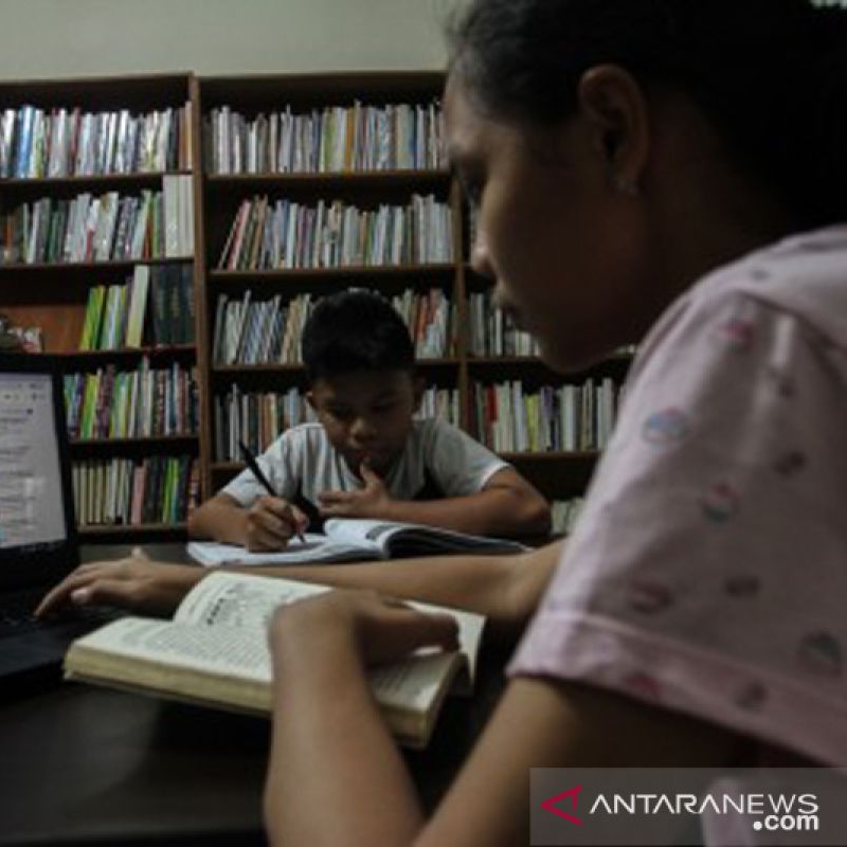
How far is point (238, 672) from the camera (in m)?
0.609
